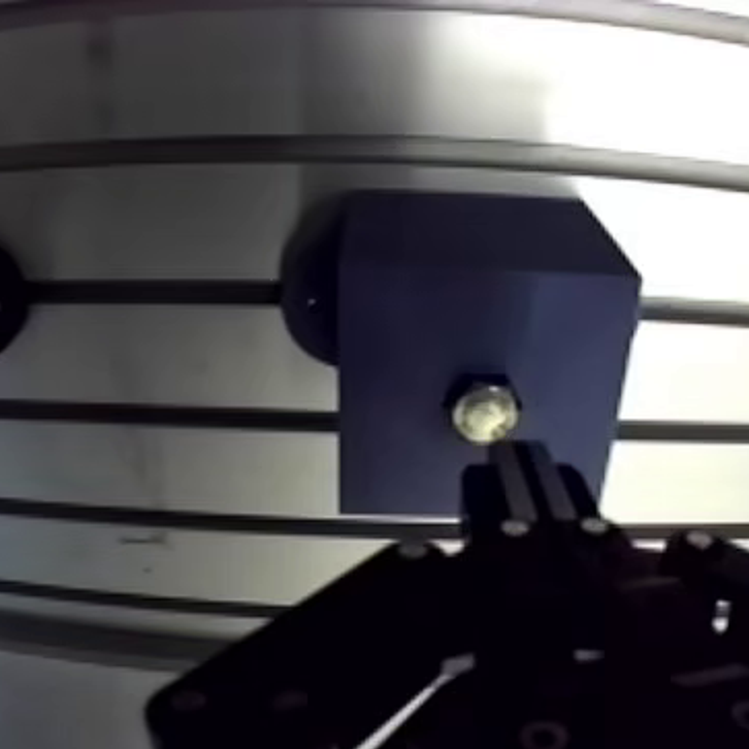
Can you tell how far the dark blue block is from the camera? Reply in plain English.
The depth is 18.8 cm.
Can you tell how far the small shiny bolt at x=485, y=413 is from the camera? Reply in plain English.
The depth is 19.7 cm.
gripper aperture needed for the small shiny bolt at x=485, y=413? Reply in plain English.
I'd put it at 1.7 cm.
